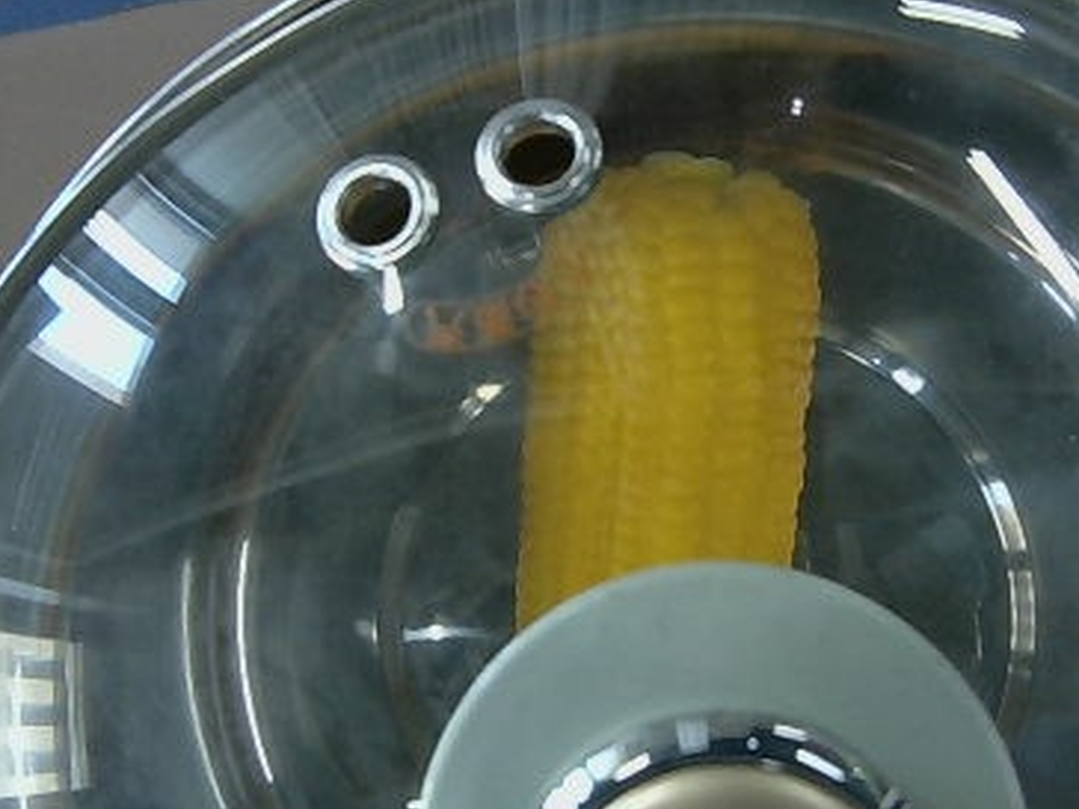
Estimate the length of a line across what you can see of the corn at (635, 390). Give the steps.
True size ~ 4.9 cm
Edge pixels: (528, 386), (812, 398)
Size in pixels = sqrt((812 - 528)**2 + (398 - 386)**2) = 284 px
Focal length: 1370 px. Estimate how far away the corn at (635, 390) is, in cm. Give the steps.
Distance = focal length * true size / size in pixels = 1370 * 4.9 / 284 = 23.6 cm
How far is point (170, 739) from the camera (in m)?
0.233
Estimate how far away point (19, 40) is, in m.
0.323
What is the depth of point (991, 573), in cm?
27.5
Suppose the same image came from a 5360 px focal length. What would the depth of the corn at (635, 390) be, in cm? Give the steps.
Distance = focal length * true size / size in pixels = 5360 * 4.9 / 284 = 92.5 cm
